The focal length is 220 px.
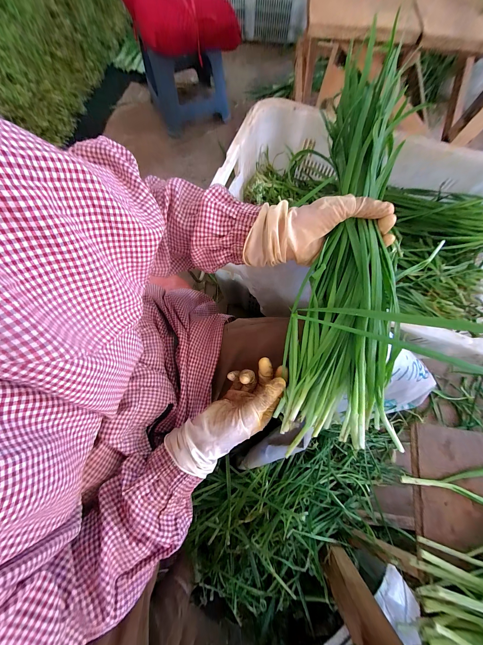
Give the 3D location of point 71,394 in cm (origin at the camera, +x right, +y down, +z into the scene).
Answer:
(-11.5, 4.8, 14.5)

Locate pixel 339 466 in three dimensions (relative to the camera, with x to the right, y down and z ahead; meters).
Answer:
(0.240, 0.352, 0.526)

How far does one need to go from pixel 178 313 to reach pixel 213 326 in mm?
64

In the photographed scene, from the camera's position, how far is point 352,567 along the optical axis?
0.414 metres

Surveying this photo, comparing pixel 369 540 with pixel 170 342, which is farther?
pixel 369 540

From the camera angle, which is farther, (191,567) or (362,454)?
(362,454)

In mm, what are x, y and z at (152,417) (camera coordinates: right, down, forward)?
(-111, 118, 268)

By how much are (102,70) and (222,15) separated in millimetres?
853

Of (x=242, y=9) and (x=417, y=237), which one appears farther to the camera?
(x=242, y=9)

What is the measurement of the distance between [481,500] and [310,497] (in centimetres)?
34.1

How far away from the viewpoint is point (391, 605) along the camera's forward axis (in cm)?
39.0

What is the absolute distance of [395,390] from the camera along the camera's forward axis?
0.366 metres

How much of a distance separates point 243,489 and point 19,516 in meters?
0.408

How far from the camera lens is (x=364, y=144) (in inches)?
9.04

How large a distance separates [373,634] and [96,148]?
70.5 cm

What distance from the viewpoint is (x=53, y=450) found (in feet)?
0.527

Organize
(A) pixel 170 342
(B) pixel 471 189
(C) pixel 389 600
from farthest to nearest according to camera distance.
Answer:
(B) pixel 471 189 > (C) pixel 389 600 > (A) pixel 170 342

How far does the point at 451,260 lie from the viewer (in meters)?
0.488

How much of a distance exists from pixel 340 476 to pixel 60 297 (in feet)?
2.100

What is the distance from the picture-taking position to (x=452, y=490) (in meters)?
0.231

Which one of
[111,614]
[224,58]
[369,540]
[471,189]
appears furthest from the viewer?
[224,58]

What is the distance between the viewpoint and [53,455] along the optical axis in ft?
0.527

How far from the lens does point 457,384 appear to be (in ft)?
2.190
